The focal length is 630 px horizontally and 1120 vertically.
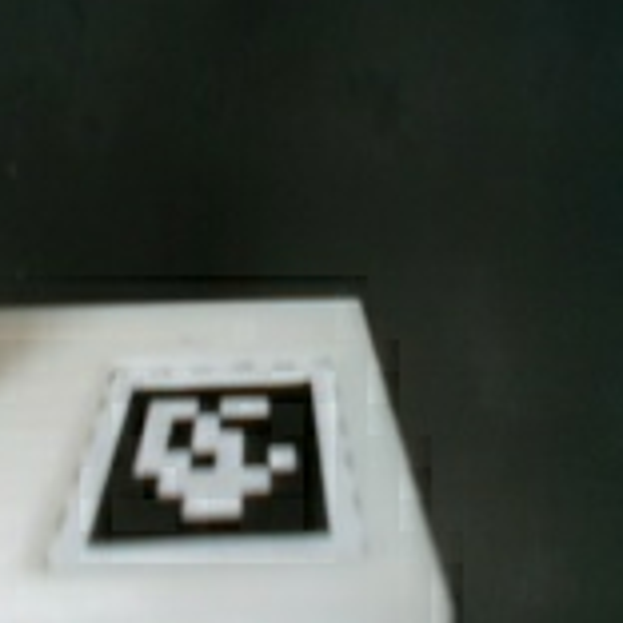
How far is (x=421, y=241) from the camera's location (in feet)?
0.452

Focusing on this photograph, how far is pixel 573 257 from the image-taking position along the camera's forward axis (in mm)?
141

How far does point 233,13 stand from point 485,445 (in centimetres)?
7.9

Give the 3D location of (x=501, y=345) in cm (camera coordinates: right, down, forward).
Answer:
(4.2, 0.4, 14.4)

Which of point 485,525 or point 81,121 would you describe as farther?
point 485,525

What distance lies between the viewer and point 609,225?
0.459 feet

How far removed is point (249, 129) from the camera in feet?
0.427

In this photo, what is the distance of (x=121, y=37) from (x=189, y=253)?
0.028 m

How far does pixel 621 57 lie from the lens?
13.3cm

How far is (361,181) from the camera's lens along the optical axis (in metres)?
0.134

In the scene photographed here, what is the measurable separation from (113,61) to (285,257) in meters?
0.042

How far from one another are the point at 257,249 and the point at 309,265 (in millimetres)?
11

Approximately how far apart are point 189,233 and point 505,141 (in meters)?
0.067

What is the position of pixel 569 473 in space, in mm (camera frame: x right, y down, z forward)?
(60, 21, 152)

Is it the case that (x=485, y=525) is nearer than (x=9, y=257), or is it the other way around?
(x=9, y=257)

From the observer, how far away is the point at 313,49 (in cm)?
12.8

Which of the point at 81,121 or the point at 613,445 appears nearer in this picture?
the point at 81,121

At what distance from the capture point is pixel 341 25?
12.8 cm

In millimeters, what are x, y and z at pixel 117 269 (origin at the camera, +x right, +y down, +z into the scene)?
(-42, -5, 134)

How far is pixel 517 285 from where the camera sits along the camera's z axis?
141 millimetres
